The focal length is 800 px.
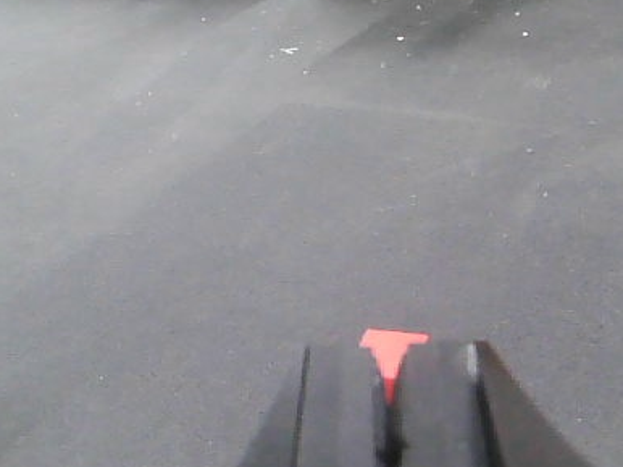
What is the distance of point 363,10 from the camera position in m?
1.02

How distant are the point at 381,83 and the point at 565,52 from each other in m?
0.19

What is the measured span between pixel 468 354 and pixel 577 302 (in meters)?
0.39

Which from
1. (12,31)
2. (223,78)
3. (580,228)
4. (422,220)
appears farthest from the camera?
(12,31)

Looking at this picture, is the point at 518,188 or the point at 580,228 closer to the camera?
the point at 580,228

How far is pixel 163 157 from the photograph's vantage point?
0.76m

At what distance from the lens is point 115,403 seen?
0.48m

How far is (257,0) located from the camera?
45.16 inches

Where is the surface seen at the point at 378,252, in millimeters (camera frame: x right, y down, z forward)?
(47, 14, 560)

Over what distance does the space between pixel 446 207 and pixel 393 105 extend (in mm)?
199

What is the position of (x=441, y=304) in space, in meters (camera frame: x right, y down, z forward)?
(0.081, 0.045, 0.499)

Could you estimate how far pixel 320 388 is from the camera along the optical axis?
10.5 centimetres

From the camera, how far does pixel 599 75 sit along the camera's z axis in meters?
0.73

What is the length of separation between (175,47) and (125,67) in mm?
71

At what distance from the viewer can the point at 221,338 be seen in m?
0.52

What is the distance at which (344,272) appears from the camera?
1.799 ft

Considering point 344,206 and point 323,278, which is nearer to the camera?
point 323,278

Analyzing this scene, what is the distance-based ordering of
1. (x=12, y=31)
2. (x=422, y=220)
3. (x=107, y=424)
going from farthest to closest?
(x=12, y=31) > (x=422, y=220) > (x=107, y=424)

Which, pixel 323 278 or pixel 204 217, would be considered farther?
pixel 204 217

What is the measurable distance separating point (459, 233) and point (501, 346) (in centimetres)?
12.2

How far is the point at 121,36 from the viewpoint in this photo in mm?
1118

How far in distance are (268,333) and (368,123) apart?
0.29 m

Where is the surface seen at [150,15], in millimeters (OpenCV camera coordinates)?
(-236, -322, 1187)
